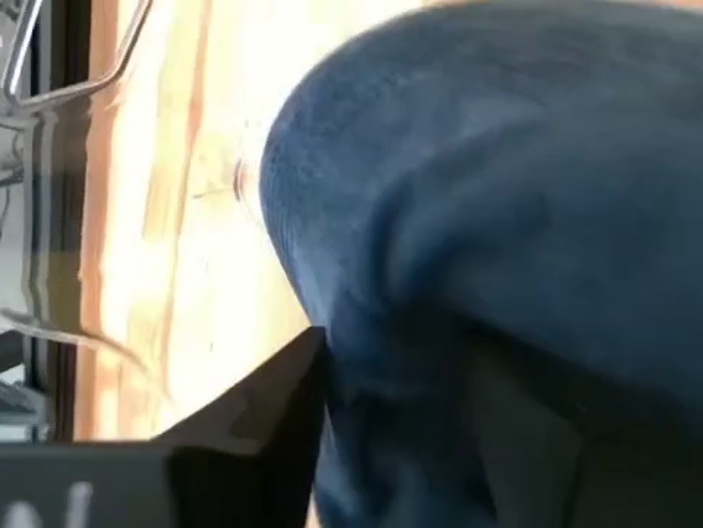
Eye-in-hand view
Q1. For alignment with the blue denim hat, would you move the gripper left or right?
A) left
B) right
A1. B

